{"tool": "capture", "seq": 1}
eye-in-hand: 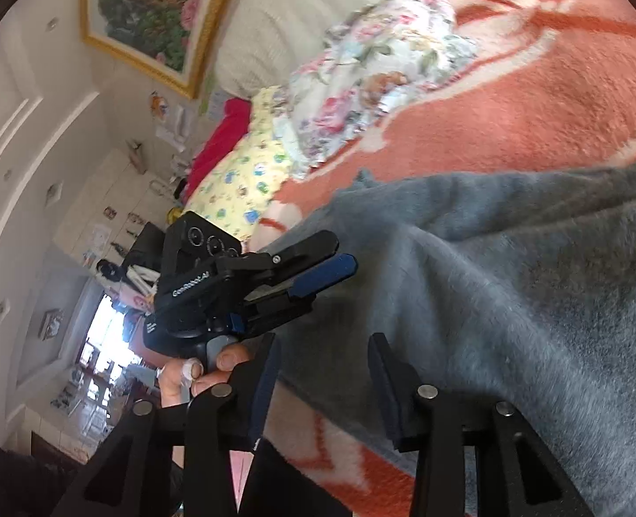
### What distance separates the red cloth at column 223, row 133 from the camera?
About 0.755 m

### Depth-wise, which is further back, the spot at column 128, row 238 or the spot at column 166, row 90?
The spot at column 128, row 238

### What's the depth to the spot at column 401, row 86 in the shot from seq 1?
About 0.334 m

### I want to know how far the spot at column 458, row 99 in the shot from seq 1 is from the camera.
About 0.232 m

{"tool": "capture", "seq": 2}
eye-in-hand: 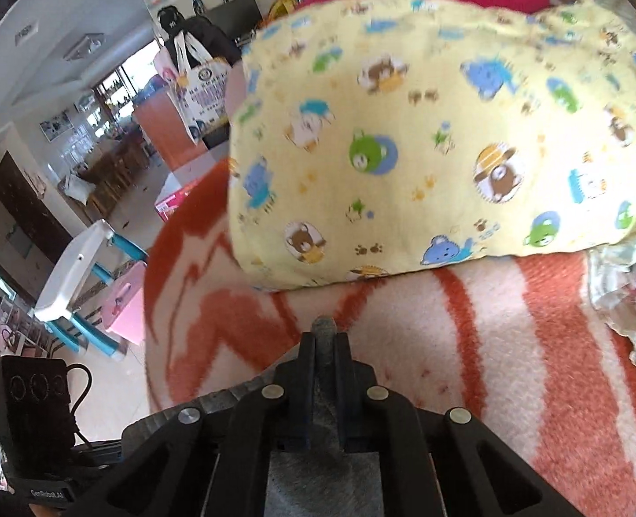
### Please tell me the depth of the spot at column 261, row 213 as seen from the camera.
About 0.179 m

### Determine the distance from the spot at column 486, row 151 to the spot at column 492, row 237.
About 0.049 m

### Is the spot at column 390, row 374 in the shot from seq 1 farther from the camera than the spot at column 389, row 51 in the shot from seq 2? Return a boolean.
False

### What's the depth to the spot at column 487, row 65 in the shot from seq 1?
About 0.210 m

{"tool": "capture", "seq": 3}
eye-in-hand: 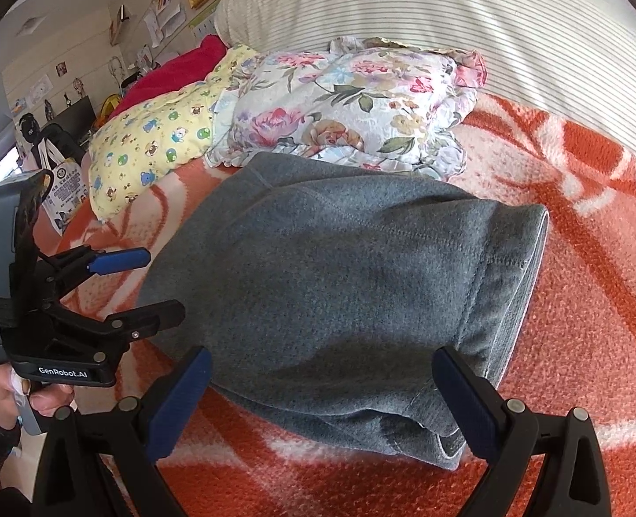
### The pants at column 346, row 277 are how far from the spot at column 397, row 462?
About 0.123 m

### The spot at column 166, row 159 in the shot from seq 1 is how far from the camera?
About 1.877 m

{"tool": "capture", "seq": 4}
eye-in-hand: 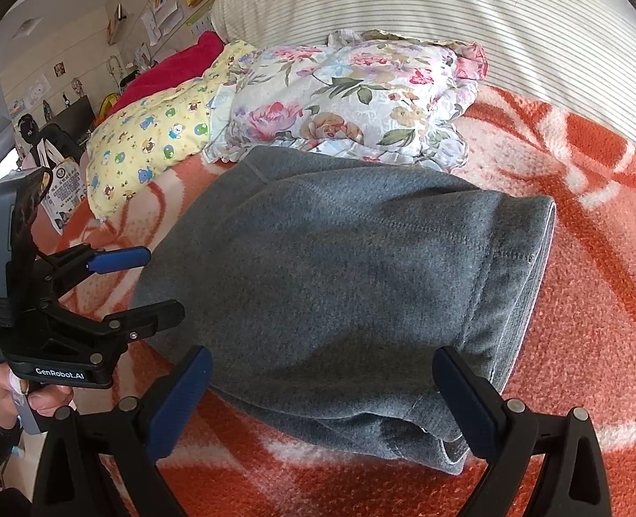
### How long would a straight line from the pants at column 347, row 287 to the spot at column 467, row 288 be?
About 0.068 m

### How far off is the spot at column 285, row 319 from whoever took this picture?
About 0.157 m

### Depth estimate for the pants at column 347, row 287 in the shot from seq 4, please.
About 0.154 m

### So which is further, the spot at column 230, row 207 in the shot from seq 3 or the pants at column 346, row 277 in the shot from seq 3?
The spot at column 230, row 207 in the shot from seq 3

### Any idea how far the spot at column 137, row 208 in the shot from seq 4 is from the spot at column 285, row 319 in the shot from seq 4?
About 0.440 m

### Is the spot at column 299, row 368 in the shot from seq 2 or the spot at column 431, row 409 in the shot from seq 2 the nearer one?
The spot at column 299, row 368 in the shot from seq 2

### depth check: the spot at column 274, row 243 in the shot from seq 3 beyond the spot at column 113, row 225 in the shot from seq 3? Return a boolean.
False

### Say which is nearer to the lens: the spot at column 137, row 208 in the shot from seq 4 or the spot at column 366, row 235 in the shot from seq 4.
The spot at column 366, row 235 in the shot from seq 4

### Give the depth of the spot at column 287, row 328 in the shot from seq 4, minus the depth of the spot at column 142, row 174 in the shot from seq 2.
-2.976 m

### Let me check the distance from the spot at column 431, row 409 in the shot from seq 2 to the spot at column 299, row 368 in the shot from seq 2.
About 0.105 m

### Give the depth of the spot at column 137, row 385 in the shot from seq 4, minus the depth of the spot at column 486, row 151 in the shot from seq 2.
0.089 m

